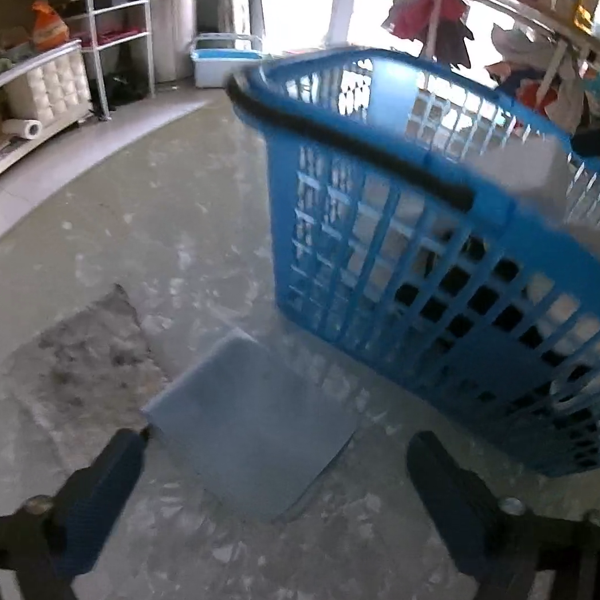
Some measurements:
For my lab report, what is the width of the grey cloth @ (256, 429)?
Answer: ~3 inches.
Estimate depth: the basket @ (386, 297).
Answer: ~5 inches.
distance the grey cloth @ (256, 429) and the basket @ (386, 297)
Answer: ~3 inches.
